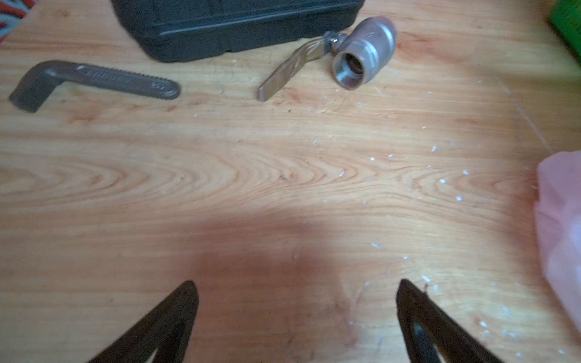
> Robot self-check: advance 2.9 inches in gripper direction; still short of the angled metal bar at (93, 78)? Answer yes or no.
yes
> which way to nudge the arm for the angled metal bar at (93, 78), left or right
left
